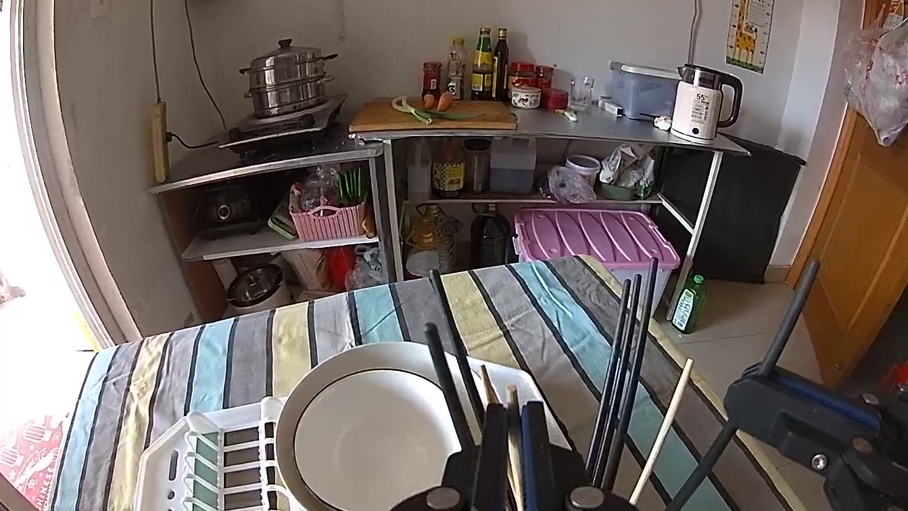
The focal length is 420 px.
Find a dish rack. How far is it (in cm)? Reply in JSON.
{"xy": [215, 509], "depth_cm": 24.6}
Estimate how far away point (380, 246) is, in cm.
115.4
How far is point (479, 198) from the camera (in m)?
1.43
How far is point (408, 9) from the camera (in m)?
1.11
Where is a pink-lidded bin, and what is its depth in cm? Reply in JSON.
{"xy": [625, 241], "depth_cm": 138.4}
